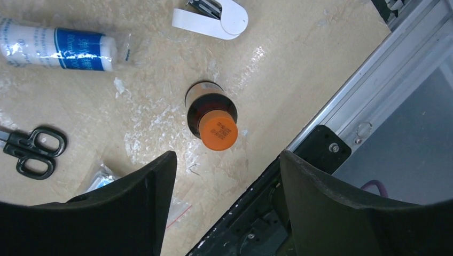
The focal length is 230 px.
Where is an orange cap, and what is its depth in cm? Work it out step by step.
Pixel: (217, 128)
Opposite edges: (208, 112), (227, 149)
Size in pixels = √((227 − 208)² + (149 − 112)²) = 42 px
Physical size ≈ 3.2 cm
Distance = focal length × physical size ÷ size in pixels = 230 × 3.2 ÷ 42 = 17.5 cm
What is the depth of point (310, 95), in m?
0.29
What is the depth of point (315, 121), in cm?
30.6
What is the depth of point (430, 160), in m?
0.37
